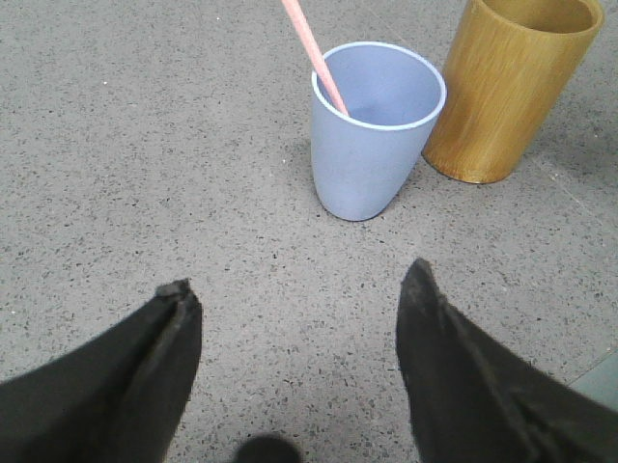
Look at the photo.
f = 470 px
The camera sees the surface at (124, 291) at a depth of 300 mm.
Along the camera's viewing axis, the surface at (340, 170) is 292 mm out.
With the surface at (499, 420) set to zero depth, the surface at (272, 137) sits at 320 mm.
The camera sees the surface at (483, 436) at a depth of 77 mm.
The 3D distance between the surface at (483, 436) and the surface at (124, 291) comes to 266 mm.
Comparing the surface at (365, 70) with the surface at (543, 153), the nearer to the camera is the surface at (365, 70).
